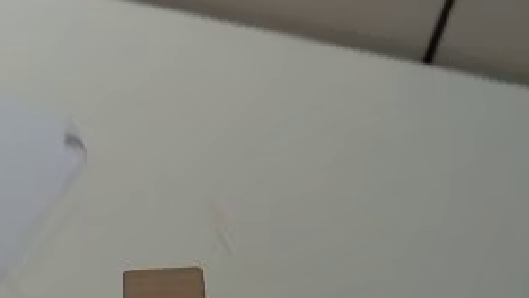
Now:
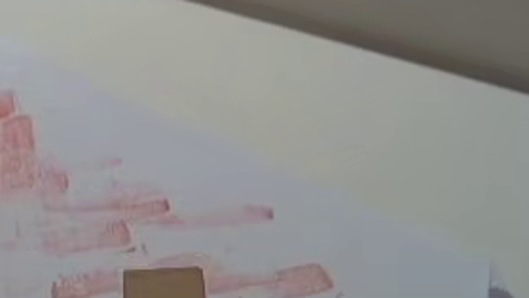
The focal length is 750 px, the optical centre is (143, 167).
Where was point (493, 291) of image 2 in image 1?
[68, 138]
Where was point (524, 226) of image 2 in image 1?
[103, 93]
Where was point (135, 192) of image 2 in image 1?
out of view
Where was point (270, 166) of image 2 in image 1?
out of view
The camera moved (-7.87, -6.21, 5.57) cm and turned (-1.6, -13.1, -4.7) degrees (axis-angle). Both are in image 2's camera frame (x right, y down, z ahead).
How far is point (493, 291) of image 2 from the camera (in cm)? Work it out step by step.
In image 1: (68, 138)
Lens distortion: small
Without the rotation = (68, 138) rotated by (1.6, 13.1, 4.7) degrees = (244, 118)
Shift in x = 244 - 493 = -249 px
Pixels from centre = 244 - 143 = 101 px
Depth = (focal length × move right - pixels from centre × move ahead) / shift = (750 × (-7.87) - 101 × 5.57) / (-249) = (-5902.5 - 562.57) / (-249) = -6465.07 / (-249) = 26.0 cm
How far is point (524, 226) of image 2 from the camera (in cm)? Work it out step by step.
In image 1: (103, 93)
Lens distortion: small
Without the rotation = (103, 93) rotated by (1.6, 13.1, 4.7) degrees = (283, 74)
Shift in x = 283 - 524 = -241 px
Pixels from centre = 283 - 143 = 140 px
Depth = (focal length × move right - pixels from centre × move ahead) / shift = (750 × (-7.87) - 140 × 5.57) / (-241) = (-5902.5 - 779.8) / (-241) = -6682.3 / (-241) = 27.7 cm
